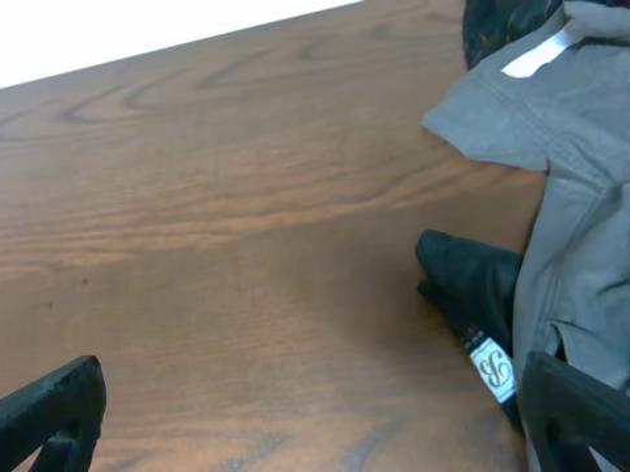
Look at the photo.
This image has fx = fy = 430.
**Question:** What's the depth to the shirt at pixel column 628, row 197 in cm?
**Answer:** Approximately 32.9cm.

**Question:** distance from camera to the surface at column 502, row 441 in cm?
**Answer:** Roughly 28.1cm.

**Question:** What's the depth to the surface at column 214, row 253 in cm?
**Answer:** Looks like 39.9cm.

**Question:** Figure out whether the surface at column 137, row 182 or the surface at column 439, row 378 is nearer the camera.
**Answer:** The surface at column 439, row 378, it seems.

